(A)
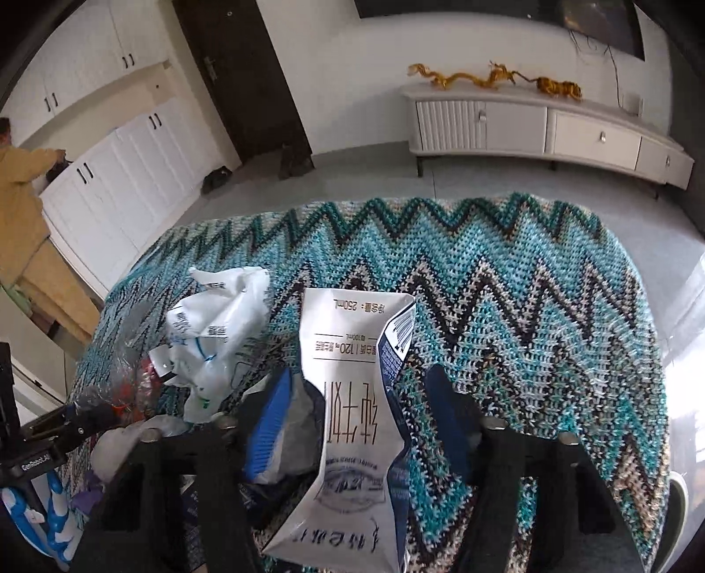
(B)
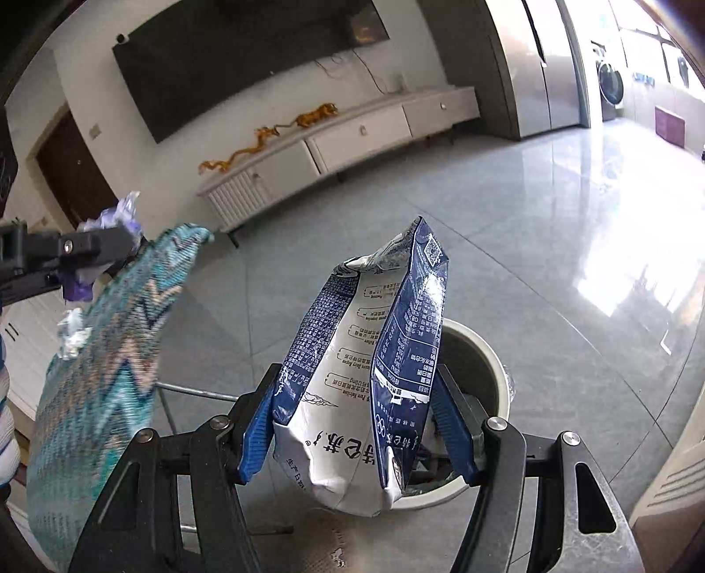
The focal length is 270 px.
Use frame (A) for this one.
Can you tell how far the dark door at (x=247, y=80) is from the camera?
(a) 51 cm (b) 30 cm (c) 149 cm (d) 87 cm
c
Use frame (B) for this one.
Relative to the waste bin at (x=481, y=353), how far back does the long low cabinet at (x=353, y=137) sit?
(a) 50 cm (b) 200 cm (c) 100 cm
c
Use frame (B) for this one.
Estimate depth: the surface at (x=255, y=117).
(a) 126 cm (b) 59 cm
a
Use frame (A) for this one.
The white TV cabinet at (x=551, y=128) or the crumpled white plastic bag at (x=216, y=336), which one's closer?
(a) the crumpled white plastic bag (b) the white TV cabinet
a
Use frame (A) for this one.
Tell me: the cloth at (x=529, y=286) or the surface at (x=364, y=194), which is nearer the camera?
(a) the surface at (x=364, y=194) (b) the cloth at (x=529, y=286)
b
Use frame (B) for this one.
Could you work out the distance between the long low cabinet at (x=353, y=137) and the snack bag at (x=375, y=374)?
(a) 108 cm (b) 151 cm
b
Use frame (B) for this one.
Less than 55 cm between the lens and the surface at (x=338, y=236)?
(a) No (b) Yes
a
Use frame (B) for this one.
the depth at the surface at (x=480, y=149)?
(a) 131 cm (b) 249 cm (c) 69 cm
a
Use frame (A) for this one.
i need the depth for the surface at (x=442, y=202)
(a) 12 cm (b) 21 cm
b
